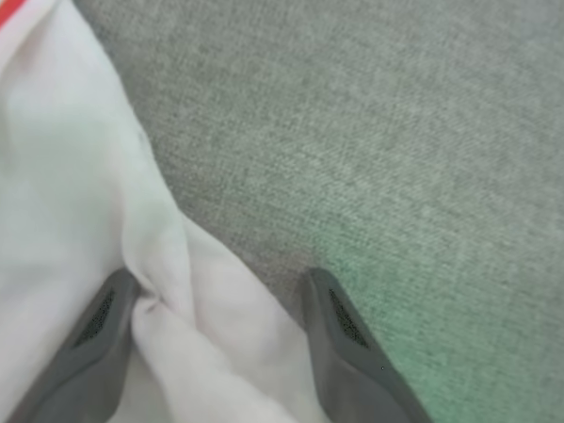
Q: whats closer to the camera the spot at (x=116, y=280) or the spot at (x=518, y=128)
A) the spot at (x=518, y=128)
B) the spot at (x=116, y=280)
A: B
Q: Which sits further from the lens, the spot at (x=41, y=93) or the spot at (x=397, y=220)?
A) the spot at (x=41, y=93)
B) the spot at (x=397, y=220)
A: B
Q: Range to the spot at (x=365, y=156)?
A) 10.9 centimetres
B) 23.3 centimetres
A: A
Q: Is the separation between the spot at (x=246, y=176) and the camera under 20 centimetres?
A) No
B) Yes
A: B
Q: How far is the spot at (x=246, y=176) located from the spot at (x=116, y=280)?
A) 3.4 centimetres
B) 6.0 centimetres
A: A
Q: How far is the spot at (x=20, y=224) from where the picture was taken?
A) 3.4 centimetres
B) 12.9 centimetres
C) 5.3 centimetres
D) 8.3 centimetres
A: D
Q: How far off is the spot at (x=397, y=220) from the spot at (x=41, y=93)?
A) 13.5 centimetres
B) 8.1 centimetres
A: B
